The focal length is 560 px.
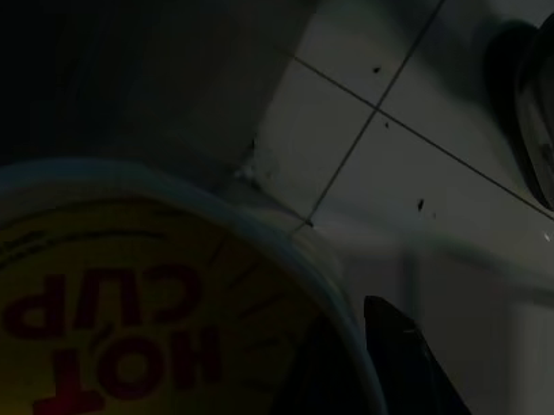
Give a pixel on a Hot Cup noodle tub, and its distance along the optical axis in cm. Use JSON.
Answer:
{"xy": [87, 400], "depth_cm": 10.2}

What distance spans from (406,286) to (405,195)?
0.121 m

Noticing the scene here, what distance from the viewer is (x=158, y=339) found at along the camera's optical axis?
10.2 centimetres

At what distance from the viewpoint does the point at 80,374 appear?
0.101m

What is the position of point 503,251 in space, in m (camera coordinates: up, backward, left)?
(-0.052, -0.642, -0.270)

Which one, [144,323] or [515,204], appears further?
[515,204]

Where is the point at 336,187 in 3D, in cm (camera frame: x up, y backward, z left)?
(2.3, -66.9, -7.2)

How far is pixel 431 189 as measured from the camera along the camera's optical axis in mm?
640

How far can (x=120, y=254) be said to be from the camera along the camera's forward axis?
9.6cm

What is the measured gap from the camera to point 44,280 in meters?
0.094

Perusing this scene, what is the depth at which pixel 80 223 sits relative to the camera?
0.301 ft

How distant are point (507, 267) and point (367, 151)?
221mm

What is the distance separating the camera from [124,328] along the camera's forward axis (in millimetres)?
101

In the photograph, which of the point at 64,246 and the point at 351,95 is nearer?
the point at 64,246

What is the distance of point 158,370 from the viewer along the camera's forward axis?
10.4cm

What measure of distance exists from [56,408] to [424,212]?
0.592m

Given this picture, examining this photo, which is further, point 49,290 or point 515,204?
point 515,204

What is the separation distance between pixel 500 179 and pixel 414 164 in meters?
0.098
